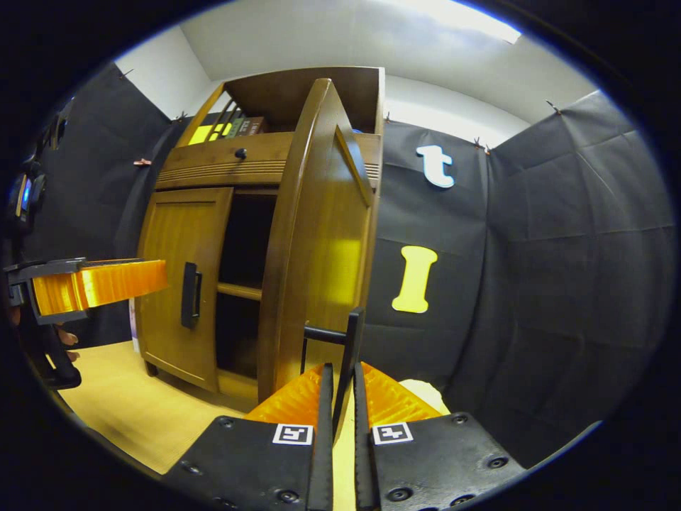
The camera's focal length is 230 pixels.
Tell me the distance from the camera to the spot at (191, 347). Approximately 37.7 cm.
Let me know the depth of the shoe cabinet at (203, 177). Approximately 40.5 cm.
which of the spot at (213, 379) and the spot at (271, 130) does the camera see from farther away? The spot at (271, 130).
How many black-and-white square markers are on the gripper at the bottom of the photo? There are two square markers on the gripper.
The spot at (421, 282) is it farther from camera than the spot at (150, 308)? Yes.
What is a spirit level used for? A spirit level is used to check whether a surface is perfectly horizontal or vertical.
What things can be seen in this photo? There is a wooden cabinet with an open door, black curtains, a blue letter and a yellow letter, a ceiling light, and black and orange gripper parts.
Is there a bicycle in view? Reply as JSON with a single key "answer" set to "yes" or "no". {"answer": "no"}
